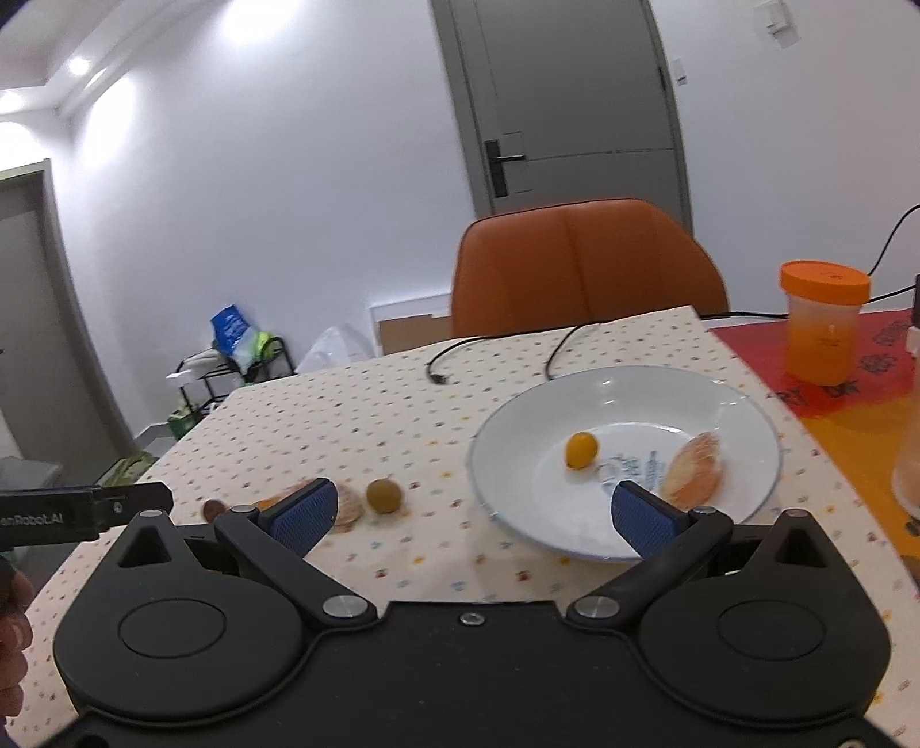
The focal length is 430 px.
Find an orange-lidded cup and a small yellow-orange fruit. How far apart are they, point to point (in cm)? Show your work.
Orange-lidded cup: at (824, 321), depth ≈ 28.7 cm
Small yellow-orange fruit: at (581, 449), depth ≈ 28.3 cm
Gap in the image plane ≈ 26.1 cm
Depth gap = 28.7 − 28.3 = 0.4 cm
Distance = √(gap in the image plane² + depth gap²) = √(26.1² + 0.4²) = 26.1 cm
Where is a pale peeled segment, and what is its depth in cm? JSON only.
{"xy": [693, 474], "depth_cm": 23.0}
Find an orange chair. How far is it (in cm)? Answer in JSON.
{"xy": [581, 265], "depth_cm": 67.9}
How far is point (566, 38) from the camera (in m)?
1.24
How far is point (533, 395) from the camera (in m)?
0.34
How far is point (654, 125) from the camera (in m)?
1.35
